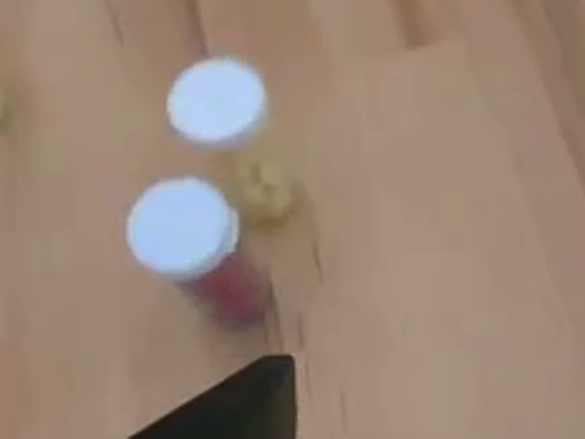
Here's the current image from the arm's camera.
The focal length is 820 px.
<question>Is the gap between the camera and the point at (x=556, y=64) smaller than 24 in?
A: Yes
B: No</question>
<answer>A</answer>
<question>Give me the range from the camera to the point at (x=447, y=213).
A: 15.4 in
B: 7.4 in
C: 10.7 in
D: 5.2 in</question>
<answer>C</answer>
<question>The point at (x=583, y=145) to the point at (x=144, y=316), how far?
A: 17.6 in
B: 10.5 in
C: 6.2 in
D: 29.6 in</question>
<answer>C</answer>
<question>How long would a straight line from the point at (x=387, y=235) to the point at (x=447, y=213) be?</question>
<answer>0.9 in.</answer>
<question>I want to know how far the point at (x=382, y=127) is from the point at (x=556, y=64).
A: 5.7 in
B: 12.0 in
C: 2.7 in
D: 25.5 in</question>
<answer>C</answer>
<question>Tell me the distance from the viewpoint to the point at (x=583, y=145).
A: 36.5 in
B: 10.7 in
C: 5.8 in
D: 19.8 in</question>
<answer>B</answer>
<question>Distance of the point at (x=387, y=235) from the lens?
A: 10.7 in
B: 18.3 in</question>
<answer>A</answer>
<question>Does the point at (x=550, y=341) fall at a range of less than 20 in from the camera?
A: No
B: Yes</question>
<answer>B</answer>
